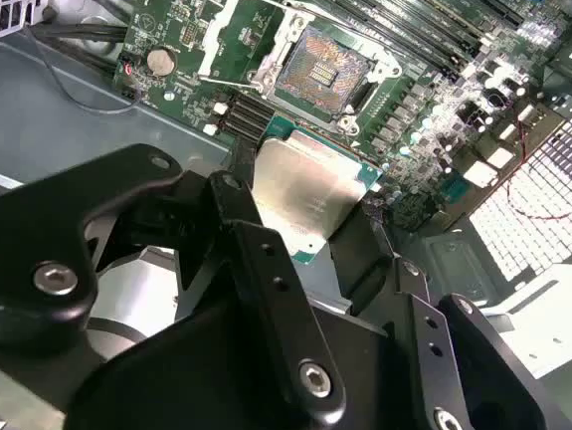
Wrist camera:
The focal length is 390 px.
Range to the point at (x=139, y=314) (cm)? Digits only.

39

How much farther off is the point at (x=111, y=280) than the point at (x=251, y=172) (cm)? Digits only.

27

What distance is the point at (x=41, y=72) from the camera at (cm)? Digits only.

28

